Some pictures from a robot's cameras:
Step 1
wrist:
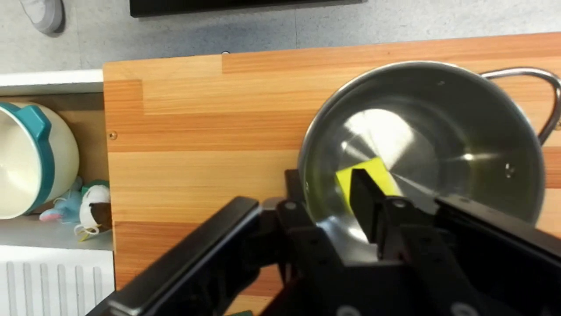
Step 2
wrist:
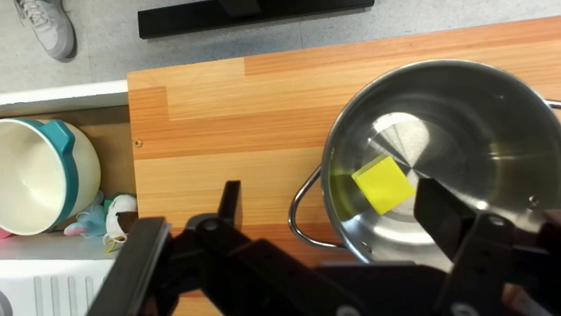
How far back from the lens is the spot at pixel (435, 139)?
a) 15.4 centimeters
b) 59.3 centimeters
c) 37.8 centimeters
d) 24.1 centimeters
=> d
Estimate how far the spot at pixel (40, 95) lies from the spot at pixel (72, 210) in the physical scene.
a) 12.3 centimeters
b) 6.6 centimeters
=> a
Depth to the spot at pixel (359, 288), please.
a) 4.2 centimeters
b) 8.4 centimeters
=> b
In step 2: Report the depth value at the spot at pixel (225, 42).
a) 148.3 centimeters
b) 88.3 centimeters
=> b
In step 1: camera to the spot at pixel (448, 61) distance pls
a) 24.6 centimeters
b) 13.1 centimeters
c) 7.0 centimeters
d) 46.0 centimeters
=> a
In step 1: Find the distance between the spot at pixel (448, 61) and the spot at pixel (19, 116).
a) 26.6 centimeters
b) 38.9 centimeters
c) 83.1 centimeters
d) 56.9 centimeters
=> b
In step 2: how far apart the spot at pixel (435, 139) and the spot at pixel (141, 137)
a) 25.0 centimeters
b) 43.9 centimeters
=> a
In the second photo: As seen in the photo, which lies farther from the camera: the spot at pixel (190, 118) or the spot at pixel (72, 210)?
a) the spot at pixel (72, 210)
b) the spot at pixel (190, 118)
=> a
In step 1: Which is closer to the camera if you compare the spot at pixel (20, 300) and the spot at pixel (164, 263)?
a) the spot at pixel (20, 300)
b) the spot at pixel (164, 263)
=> b
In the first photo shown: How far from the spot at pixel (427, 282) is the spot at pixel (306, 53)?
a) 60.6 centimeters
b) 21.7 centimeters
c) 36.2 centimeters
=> b
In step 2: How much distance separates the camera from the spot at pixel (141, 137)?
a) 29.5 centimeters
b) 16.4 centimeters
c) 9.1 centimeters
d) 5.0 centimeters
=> a
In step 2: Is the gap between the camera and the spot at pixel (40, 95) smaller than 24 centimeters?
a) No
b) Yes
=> a
